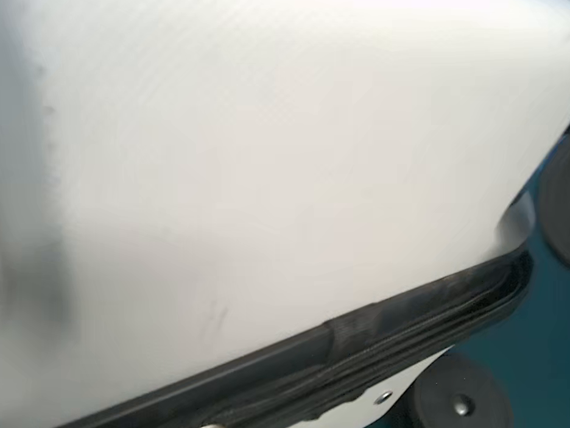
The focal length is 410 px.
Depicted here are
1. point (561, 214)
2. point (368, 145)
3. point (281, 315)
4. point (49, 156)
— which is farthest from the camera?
point (561, 214)

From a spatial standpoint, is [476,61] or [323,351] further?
[323,351]

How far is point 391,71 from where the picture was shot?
0.296 ft

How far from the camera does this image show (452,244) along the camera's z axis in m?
0.151

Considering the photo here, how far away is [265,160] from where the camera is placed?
8.8cm

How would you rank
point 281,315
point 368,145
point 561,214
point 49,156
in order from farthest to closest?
point 561,214
point 281,315
point 368,145
point 49,156

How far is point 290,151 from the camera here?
8.9 cm

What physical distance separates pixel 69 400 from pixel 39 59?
7.3 centimetres

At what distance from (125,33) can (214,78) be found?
15 millimetres

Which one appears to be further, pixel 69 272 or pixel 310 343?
pixel 310 343

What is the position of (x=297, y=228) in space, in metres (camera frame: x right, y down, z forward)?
(0.003, 0.004, 0.103)

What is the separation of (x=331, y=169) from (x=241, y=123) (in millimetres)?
27

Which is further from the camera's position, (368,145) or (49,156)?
(368,145)

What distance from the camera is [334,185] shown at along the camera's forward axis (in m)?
0.101

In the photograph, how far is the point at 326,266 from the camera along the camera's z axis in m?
0.117

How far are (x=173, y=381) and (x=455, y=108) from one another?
0.102 metres

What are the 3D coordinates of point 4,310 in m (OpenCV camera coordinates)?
(-0.052, 0.017, 0.078)

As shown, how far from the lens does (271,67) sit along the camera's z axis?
0.255 feet

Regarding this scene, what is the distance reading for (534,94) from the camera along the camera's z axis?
11.9cm

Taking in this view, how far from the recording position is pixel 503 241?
0.573 feet

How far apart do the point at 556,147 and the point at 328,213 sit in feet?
0.344

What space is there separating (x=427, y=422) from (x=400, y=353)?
0.253 feet

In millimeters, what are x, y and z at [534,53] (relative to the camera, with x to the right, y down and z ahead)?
(66, -39, 109)
